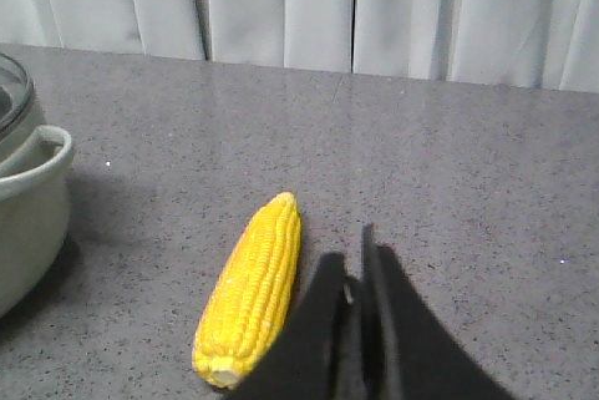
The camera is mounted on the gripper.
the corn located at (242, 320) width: 5.0 cm
